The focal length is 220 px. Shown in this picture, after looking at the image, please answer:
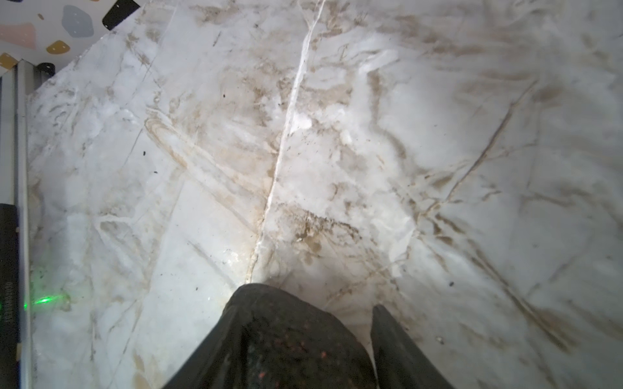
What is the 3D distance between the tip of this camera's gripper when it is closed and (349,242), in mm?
55

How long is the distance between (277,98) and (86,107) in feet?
0.75

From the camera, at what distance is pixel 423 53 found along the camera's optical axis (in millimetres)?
157

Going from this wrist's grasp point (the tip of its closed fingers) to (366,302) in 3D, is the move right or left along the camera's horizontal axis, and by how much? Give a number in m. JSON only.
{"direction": "right", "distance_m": 0.036}

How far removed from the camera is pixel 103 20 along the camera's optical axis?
1.016ft

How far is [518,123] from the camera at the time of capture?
131 millimetres

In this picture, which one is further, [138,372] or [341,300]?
[138,372]

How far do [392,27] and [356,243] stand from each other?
6.15 inches

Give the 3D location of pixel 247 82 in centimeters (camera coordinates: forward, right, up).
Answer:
(19.2, -5.3, 9.0)

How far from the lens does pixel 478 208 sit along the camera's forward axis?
0.410 feet

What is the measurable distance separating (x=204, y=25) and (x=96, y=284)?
246 millimetres

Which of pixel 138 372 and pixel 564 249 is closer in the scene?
pixel 564 249

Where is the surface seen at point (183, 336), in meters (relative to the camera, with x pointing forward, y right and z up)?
(0.149, -0.085, -0.093)

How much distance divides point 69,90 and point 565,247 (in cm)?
46.0

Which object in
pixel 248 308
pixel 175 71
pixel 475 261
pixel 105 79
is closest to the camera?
pixel 248 308

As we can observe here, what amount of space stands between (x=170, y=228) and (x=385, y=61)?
205 mm

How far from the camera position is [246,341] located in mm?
87

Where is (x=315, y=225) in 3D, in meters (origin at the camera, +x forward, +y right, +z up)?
(0.146, 0.006, -0.021)

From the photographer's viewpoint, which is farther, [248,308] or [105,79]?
[105,79]

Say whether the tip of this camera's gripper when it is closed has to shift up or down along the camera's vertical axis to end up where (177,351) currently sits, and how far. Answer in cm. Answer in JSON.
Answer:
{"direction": "down", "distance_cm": 5.1}

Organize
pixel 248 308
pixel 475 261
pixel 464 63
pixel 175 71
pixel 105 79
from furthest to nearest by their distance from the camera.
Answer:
pixel 105 79 > pixel 175 71 > pixel 464 63 > pixel 475 261 > pixel 248 308

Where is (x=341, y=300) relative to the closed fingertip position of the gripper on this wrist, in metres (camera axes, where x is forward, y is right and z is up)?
(0.036, 0.021, -0.010)

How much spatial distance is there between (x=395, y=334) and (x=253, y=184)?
12.6cm

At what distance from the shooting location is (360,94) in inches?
6.36

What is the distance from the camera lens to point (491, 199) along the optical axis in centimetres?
12.5

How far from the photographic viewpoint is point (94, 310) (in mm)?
173

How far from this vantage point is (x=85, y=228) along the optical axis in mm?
197
